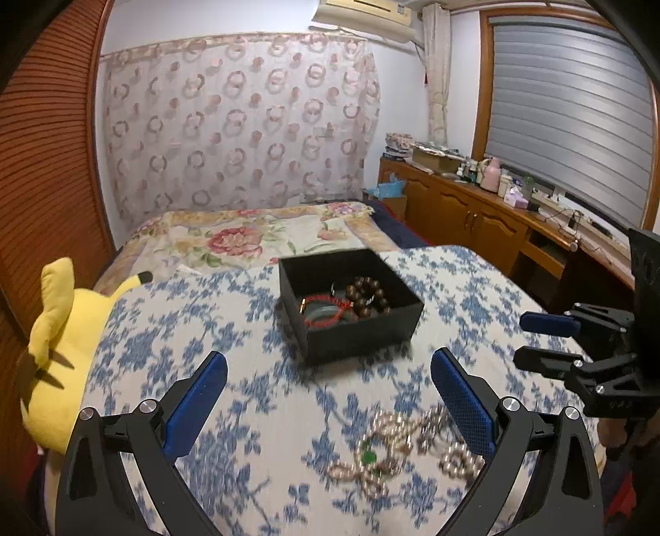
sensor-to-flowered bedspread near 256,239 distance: 109 centimeters
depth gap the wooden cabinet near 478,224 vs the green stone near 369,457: 117 centimeters
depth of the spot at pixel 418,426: 19 centimeters
